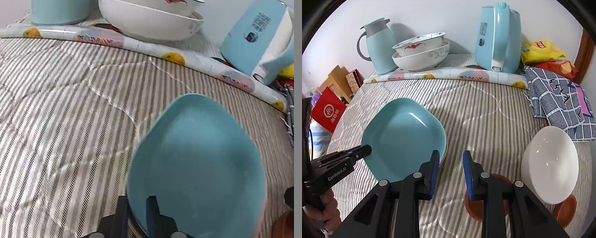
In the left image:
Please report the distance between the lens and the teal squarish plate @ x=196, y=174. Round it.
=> 16 cm
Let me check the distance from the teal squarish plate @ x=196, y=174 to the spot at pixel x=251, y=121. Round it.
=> 19 cm
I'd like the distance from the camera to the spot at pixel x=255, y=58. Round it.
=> 31 cm
